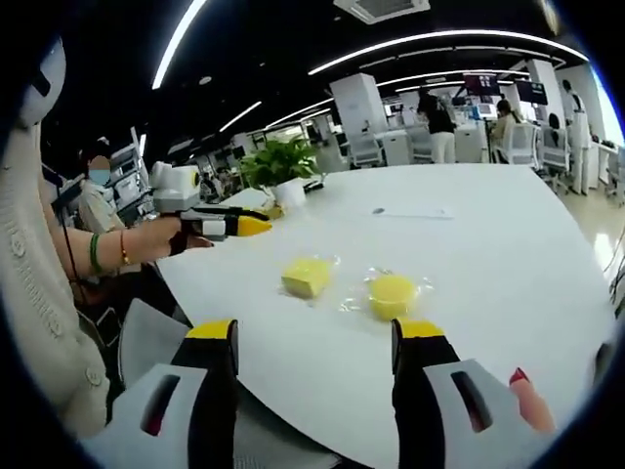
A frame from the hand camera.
To reach the potted plant, does the round yellow silicone block at pixel [392, 292] need to go left or right, judging by the image?
1. left
2. right
1.
to bring the smaller pale yellow block at pixel [307, 276] to the potted plant, closer to camera or farther from camera?
1. closer
2. farther
2.
Direction in the image for moving the round yellow silicone block at pixel [392, 292] to the potted plant? Select up or down.
1. up
2. down
1.
